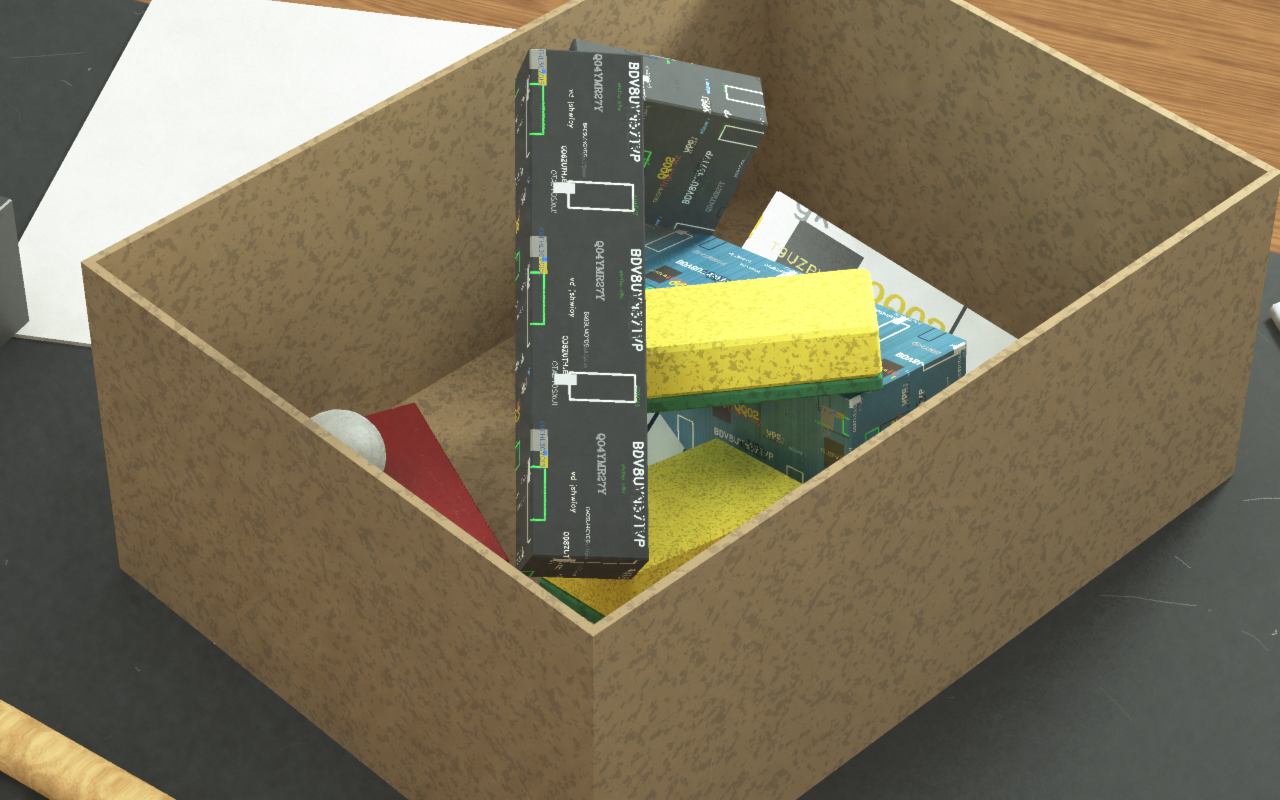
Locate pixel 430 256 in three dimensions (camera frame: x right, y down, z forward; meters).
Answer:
(-0.094, -0.065, 1.522)

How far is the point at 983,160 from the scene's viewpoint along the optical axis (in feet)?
5.08

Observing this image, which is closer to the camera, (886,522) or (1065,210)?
(886,522)

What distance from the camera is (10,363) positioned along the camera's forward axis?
1583mm

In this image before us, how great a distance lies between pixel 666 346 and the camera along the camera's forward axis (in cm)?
134.2

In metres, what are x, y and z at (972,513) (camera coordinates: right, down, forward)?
(0.134, 0.046, 1.366)

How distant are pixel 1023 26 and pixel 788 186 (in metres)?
1.38

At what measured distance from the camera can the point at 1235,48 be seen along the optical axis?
2.97m

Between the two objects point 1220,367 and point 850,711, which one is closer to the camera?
point 850,711

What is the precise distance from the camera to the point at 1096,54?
296.6 centimetres

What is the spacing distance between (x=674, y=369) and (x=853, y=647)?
0.13m

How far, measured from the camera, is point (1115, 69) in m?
2.95

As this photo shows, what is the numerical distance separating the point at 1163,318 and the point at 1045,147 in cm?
13.9

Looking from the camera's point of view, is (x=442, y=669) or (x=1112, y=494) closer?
(x=442, y=669)

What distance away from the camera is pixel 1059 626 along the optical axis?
4.767 ft

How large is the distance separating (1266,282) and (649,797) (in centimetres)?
50.3

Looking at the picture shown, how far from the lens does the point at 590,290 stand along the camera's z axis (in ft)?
4.29
